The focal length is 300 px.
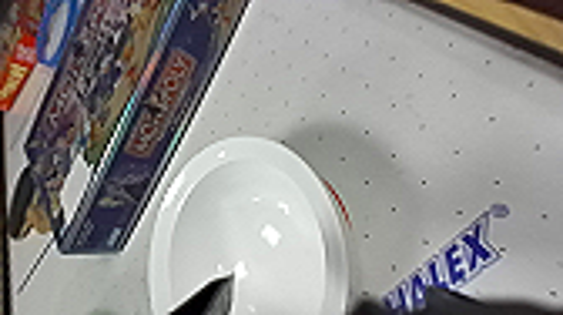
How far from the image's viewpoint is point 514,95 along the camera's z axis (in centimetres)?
16.4

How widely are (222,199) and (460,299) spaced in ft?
0.57

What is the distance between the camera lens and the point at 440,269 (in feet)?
0.56

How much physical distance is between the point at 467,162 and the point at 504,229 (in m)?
0.04

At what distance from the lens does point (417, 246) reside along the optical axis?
0.585 feet

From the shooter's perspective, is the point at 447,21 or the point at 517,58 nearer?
the point at 517,58

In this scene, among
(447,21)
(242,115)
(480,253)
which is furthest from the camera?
(242,115)

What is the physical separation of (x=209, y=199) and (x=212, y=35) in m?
0.18

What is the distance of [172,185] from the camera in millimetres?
219

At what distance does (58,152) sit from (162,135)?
0.584 ft

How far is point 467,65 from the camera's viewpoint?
0.591 feet

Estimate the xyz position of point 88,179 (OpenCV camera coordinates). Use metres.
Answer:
(-0.202, 0.023, 0.318)

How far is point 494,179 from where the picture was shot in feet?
0.53

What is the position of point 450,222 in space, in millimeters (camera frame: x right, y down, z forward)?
(95, 37, 170)

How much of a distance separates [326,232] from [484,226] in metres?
0.09

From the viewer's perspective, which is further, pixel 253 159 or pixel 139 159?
pixel 139 159

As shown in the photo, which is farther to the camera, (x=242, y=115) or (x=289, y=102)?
(x=242, y=115)

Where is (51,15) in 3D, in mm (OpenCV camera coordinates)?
(-502, -313, 663)

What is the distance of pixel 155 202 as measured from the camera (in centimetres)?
34.7

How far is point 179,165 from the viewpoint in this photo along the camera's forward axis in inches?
12.95

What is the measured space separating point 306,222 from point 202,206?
0.253 feet

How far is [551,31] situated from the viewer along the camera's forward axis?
14.9cm

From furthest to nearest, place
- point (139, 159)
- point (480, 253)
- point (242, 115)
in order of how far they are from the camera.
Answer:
point (139, 159) → point (242, 115) → point (480, 253)
